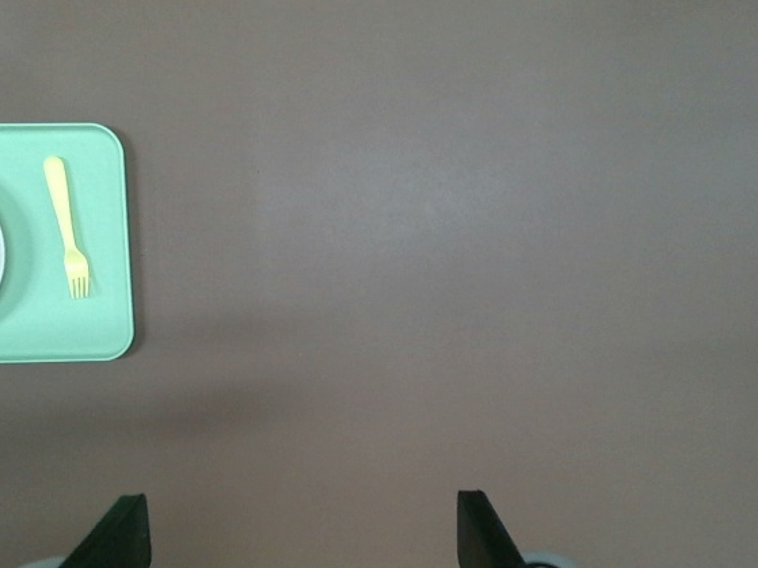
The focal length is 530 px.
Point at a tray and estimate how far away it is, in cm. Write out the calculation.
Pixel: (31, 323)
Endpoints: (14, 125), (17, 361)
Apparent size = sqrt((17 - 14)**2 + (361 - 125)**2) = 236 px
Actual size ~ 26.6 cm
Distance = focal length * actual size / apparent size = 530 * 26.6 / 236 = 59.7 cm
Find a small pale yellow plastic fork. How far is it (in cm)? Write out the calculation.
Pixel: (56, 174)
Endpoints: (53, 157), (83, 297)
Apparent size = sqrt((83 - 53)**2 + (297 - 157)**2) = 143 px
Actual size ~ 15.9 cm
Distance = focal length * actual size / apparent size = 530 * 15.9 / 143 = 58.9 cm
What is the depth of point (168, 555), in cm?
64.1
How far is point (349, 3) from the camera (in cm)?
57.8
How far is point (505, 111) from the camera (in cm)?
59.9
